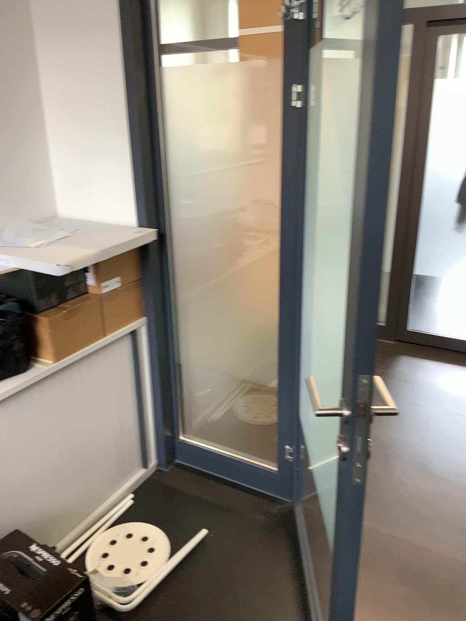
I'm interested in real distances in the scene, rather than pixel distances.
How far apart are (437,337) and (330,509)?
2.33m

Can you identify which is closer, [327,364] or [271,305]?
[327,364]

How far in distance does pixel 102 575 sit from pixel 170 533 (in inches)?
11.9

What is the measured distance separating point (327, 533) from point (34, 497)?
3.53 ft

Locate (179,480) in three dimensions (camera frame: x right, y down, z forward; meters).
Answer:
(-0.24, 0.81, 2.38)

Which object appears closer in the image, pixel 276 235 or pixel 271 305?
pixel 276 235

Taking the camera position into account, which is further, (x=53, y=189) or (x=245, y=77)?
(x=53, y=189)

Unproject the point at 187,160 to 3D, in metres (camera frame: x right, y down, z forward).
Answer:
(-0.18, -0.56, 2.01)

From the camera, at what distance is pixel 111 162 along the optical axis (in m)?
2.05

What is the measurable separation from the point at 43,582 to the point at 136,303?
106cm

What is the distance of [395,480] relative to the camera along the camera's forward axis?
2.32m

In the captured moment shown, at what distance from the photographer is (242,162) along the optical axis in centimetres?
189

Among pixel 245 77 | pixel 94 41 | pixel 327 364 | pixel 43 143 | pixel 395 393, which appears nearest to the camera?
pixel 327 364

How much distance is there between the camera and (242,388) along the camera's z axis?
123 inches

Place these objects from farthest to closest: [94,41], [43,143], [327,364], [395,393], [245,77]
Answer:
[395,393]
[43,143]
[94,41]
[245,77]
[327,364]

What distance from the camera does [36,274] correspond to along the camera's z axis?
180 centimetres

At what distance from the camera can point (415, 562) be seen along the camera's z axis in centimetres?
191

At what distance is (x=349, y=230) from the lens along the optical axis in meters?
0.90

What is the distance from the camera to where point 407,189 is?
11.2 feet

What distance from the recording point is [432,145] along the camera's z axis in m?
3.25

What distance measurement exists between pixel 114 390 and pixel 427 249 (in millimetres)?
2355

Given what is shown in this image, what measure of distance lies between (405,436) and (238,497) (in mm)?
946

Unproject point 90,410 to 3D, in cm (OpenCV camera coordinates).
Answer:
(-56, 42, 203)
